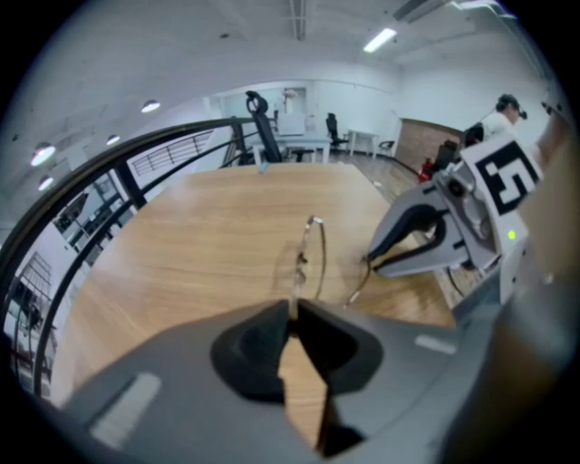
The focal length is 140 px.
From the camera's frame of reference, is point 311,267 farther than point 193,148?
No

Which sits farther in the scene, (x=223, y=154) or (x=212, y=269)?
(x=223, y=154)

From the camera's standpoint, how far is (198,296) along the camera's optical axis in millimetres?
148

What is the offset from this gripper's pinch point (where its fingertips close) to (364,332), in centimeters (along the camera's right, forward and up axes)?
(2.6, -6.0, 0.8)

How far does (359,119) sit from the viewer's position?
3.057m

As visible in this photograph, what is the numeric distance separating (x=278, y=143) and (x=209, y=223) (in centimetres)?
125.8

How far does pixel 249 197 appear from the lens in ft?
1.046

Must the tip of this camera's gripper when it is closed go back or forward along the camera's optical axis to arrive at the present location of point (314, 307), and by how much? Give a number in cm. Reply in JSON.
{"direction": "back", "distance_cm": 2.1}

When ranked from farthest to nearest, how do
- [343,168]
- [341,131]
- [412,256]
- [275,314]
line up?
[341,131], [343,168], [412,256], [275,314]

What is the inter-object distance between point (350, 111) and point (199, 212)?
15.575ft

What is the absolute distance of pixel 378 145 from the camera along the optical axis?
3.243m

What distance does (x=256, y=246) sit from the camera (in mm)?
206

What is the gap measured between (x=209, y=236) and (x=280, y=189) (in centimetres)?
20.1

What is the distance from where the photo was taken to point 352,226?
23.2 cm

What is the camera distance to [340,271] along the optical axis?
0.171 m

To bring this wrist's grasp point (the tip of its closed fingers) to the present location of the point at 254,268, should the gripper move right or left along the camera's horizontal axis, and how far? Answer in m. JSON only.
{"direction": "left", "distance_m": 0.058}

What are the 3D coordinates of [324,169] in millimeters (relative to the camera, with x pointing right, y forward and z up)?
(116, 441, 216)

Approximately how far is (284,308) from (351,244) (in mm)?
151

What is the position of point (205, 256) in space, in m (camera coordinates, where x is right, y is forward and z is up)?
(-0.136, 0.194, -0.039)

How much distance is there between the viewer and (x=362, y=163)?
9.577ft

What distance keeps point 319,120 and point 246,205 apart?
458.7 centimetres

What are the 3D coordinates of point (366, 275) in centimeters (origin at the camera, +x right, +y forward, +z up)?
(9.9, 16.2, -5.7)

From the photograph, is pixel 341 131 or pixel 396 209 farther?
pixel 341 131

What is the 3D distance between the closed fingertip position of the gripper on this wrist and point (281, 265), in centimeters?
7.5

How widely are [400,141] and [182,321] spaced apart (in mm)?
5158

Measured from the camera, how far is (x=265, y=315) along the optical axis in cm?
7.6

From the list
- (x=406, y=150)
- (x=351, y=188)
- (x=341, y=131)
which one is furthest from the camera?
(x=341, y=131)
